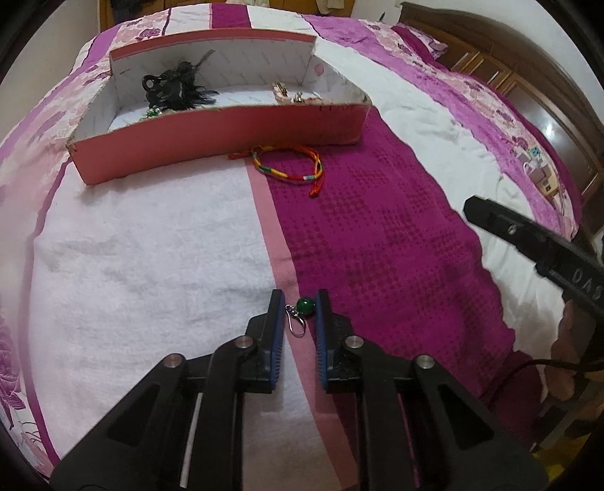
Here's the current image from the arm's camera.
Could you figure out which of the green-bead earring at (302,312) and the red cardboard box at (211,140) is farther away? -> The red cardboard box.
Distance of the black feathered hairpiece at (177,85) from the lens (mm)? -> 180 millimetres.
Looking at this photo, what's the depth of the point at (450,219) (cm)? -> 18.1 centimetres.
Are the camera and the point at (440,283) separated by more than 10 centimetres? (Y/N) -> Y.
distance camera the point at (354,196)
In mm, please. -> 170 millimetres.
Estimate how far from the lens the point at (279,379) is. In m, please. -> 0.100 metres.
